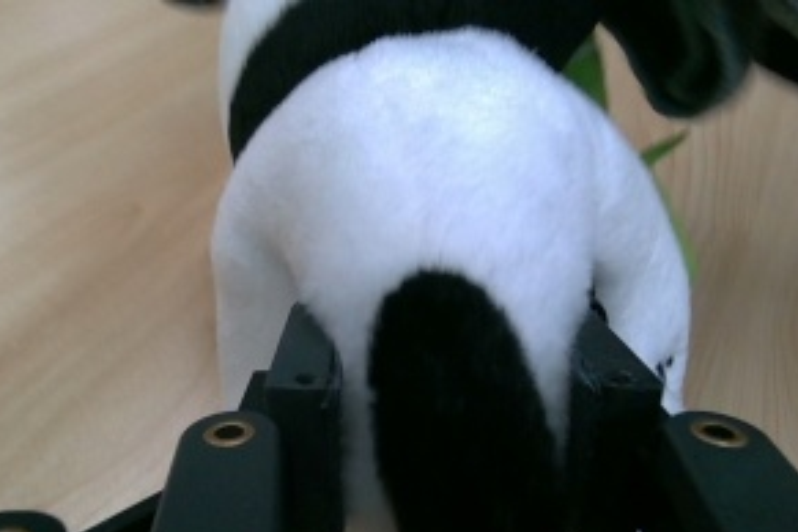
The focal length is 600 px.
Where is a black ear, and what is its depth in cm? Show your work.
Position in the image: (467, 451)
Edge pixels: (375, 460), (541, 409)
Size in the image = √((541 - 375)² + (460 - 409)²) = 174 px
Physical size ≈ 2.5 cm
Depth = focal length · physical size / size in the image = 600 · 2.5 / 174 = 8.6 cm
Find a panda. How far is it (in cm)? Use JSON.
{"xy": [442, 209], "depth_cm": 9.0}
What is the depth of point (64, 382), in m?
0.203
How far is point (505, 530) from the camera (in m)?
0.082
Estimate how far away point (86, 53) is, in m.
0.298
